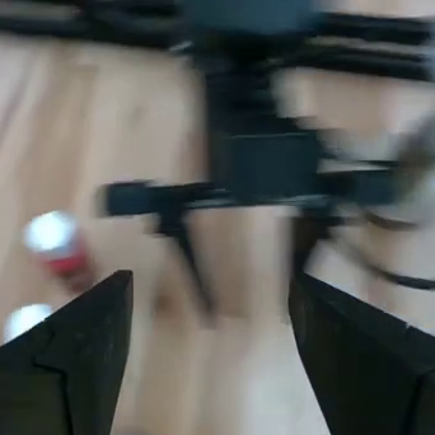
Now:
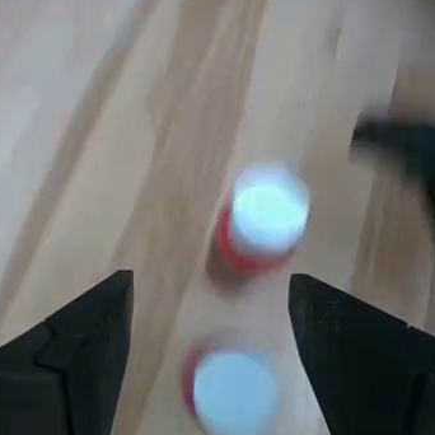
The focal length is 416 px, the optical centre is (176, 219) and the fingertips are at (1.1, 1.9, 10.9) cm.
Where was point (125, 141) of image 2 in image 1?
[0, 209]
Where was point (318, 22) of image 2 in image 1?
[127, 106]
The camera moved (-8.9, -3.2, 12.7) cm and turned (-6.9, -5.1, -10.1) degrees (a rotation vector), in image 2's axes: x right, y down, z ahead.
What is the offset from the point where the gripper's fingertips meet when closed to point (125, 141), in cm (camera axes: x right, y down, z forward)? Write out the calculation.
Match in image 1: (0, 209)
Lens distortion: small
Without the rotation = (0, 209) rotated by (6.9, 5.1, 10.1) degrees = (49, 133)
Shift in x = 49 − 125 = -76 px
Pixels from centre = 49 − 176 = -127 px
Depth = (focal length × move right − pixels from centre × move ahead) ÷ shift = (416 × (-8.9) − (-127) × 12.7) ÷ (-76) = (-3702.4 − (-1612.9)) ÷ (-76) = -2089.5 ÷ (-76) = 27.5 cm
Right of the camera = (x − centre x) × depth ÷ focal length = (125 − 176) × 27.5 ÷ 416 = -3.4 cm
Down from the camera = (y − centre y) × depth ÷ focal length = (141 − 219) × 27.5 ÷ 416 = -5.2 cm
From the fingertips = (right, down, depth) − fingertips = (-3.4, -5.2, 27.5) − (1.1, 1.9, 10.9) = (-4.5, -7.1, 16.6) cm
Between the fingers? no
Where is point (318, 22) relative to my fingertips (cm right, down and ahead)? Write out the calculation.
Match in image 1: (127, 106)
Lens distortion: small
Without the rotation = (127, 106) rotated by (6.9, 5.1, 10.1) degrees = (189, 47)
Shift in x = 189 − 318 = -129 px
Pixels from centre = 189 − 176 = 13 px
Depth = (focal length × move right − pixels from centre × move ahead) ÷ shift = (416 × (-8.9) − 13 × 12.7) ÷ (-129) = (-3702.4 − 165.1) ÷ (-129) = -3867.5 ÷ (-129) = 30.0 cm
Right of the camera ≈ 10.3 cm
Down from the camera ≈ -14.3 cm
From the fingertips = (right, down, depth) − fingertips = (10.3, -14.3, 30.0) − (1.1, 1.9, 10.9) = (9.2, -16.2, 19.1) cm
Between the fingers? no
